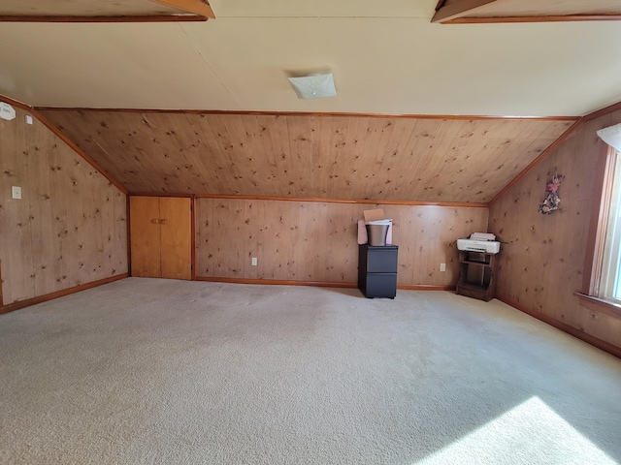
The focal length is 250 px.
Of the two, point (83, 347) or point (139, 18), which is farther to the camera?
point (83, 347)

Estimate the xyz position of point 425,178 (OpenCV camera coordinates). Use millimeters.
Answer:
(1466, -687, 3166)

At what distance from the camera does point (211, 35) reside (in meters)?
1.45

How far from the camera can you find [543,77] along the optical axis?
1.74 metres

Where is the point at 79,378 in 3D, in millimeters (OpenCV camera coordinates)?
(-1427, 900, 1530)

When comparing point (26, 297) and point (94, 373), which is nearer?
point (94, 373)

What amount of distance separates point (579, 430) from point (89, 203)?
4.95 metres

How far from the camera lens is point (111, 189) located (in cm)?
360

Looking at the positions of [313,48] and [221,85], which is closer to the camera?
[313,48]

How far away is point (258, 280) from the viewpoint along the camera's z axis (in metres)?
3.77

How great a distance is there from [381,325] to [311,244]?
5.30ft

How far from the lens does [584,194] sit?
2.26 metres

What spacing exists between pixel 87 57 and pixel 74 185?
208 cm

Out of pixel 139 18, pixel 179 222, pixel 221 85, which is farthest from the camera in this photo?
pixel 179 222

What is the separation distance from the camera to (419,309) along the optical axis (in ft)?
9.32

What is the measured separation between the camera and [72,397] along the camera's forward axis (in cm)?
137

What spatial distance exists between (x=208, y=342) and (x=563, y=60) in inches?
124

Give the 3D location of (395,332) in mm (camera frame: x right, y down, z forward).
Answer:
(776, 917, 2268)

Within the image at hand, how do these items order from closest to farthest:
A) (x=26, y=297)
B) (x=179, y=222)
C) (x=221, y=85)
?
1. (x=221, y=85)
2. (x=26, y=297)
3. (x=179, y=222)

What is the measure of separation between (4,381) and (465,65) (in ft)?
11.4

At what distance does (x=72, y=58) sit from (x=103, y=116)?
1.08m

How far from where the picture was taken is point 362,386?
1.53m

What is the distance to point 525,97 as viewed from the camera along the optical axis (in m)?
2.01
